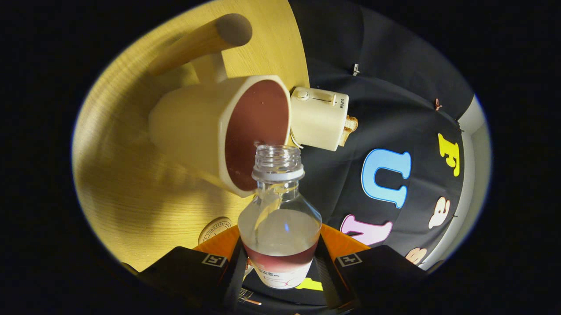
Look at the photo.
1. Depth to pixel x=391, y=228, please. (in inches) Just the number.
18.5
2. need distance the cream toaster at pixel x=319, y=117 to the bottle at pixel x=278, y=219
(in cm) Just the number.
30.5
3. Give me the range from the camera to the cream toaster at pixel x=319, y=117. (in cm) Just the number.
32.8
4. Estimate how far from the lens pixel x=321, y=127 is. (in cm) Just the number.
35.1
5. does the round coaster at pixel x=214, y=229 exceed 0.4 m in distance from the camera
no
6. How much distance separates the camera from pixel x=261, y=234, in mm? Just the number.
81
